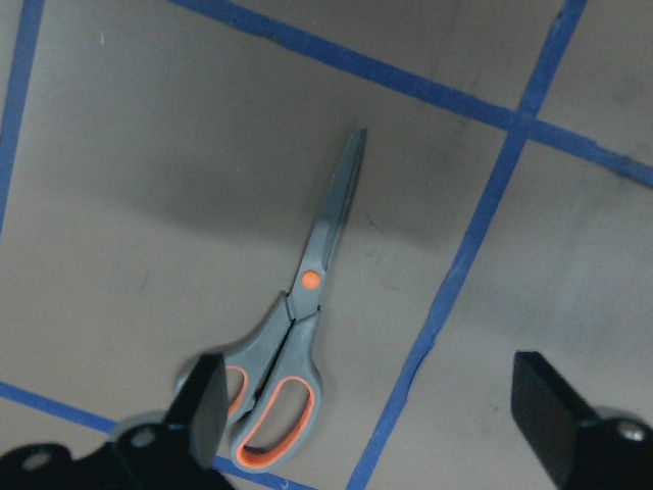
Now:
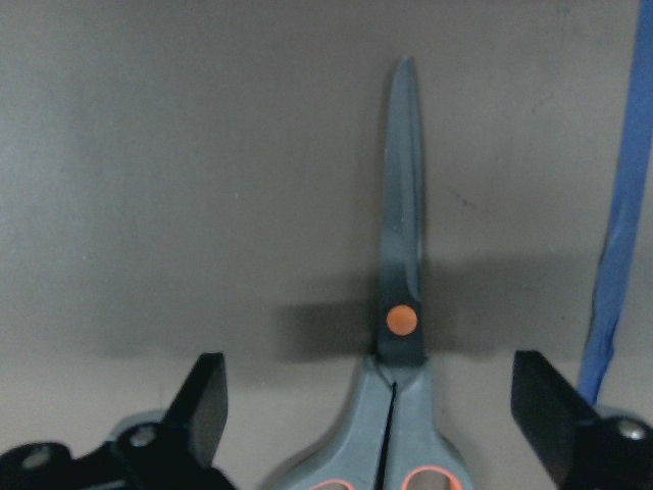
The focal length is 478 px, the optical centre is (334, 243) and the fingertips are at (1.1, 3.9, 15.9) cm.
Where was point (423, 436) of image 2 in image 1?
[301, 356]
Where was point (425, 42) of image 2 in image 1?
[375, 123]
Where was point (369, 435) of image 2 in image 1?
[268, 345]
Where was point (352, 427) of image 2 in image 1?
[259, 336]
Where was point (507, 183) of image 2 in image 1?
[399, 220]
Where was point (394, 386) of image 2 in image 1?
[293, 320]
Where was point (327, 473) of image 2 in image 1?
[234, 361]
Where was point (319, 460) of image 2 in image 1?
[232, 352]
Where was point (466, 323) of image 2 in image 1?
[350, 297]
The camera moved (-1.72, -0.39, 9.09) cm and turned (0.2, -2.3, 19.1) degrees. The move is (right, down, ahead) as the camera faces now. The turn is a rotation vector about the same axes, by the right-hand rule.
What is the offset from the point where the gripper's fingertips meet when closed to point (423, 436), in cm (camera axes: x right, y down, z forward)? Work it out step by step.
Match in image 1: (301, 356)
Lens distortion: small
With the camera's turn undone = (301, 356) rotated by (-0.2, 2.3, -19.1) degrees = (359, 359)
Parallax in y = 359 - 436 = -77 px
Pixels from centre = 359 - 243 = 116 px
Depth = (focal length * move down - pixels from centre * move ahead) / parallax = (478 * (-0.39) - 116 * 9.09) / (-77) = (-186.42 - 1054.44) / (-77) = -1240.86 / (-77) = 16.1 cm
Right of the camera = (x - centre x) * depth / focal length = (423 - 334) * 16.1 / 478 = 3.0 cm
Down from the camera = (y - centre y) * depth / focal length = (436 - 243) * 16.1 / 478 = 6.5 cm
From the fingertips = (right, down, depth) - fingertips = (3.0, 6.5, 16.1) - (1.1, 3.9, 15.9) = (1.9, 2.6, 0.2) cm
Would closing now pinch that exact spot? no
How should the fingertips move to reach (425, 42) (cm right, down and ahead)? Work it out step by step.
Match in image 1: (375, 123)
Lens distortion: small
With the camera's turn undone = (375, 123) rotated by (-0.2, 2.3, -19.1) degrees = (353, 114)
Parallax in x = 353 - 425 = -72 px
Pixels from centre = 353 - 334 = 19 px
Depth = (focal length * move right - pixels from centre * move ahead) / parallax = (478 * (-1.72) - 19 * 9.09) / (-72) = (-822.16 - 172.71) / (-72) = -994.87 / (-72) = 13.8 cm
Right of the camera = (x - centre x) * depth / focal length = (425 - 334) * 13.8 / 478 = 2.6 cm
Down from the camera = (y - centre y) * depth / focal length = (42 - 243) * 13.8 / 478 = -5.8 cm
From the fingertips = (right, down, depth) - fingertips = (2.6, -5.8, 13.8) - (1.1, 3.9, 15.9) = (1.5, -9.7, -2.1) cm
Would closing now pinch that exact spot? no
